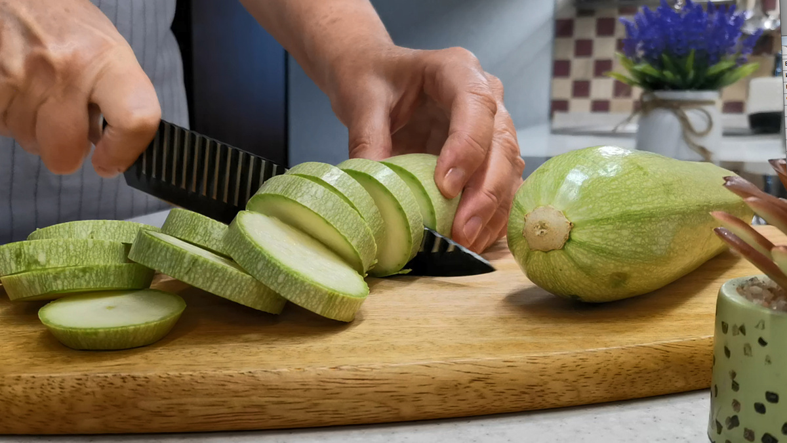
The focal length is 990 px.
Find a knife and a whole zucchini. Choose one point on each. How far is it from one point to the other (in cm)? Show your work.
Knife: pixel (237, 183), depth ~ 56.9 cm
Whole zucchini: pixel (616, 222), depth ~ 46.3 cm
Offset in the image plane ~ 19.5 cm
Depth offset = 56.9 - 46.3 = 10.6 cm
Straight-line distance = sqrt(offset in the image plane**2 + depth offset**2) = sqrt(19.5**2 + 10.6**2) = 22.2 cm
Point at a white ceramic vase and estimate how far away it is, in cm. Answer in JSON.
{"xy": [671, 130], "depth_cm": 88.0}
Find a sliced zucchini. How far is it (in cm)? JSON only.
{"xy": [204, 270], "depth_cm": 45.6}
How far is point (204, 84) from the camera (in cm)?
96.3
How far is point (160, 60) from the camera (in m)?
0.786
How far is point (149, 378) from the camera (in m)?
0.418
